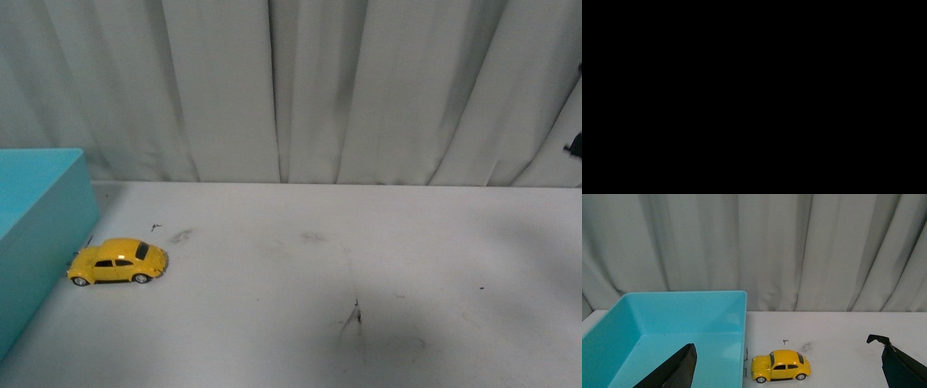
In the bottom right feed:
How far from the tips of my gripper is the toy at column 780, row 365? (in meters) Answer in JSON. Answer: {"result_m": 0.298}
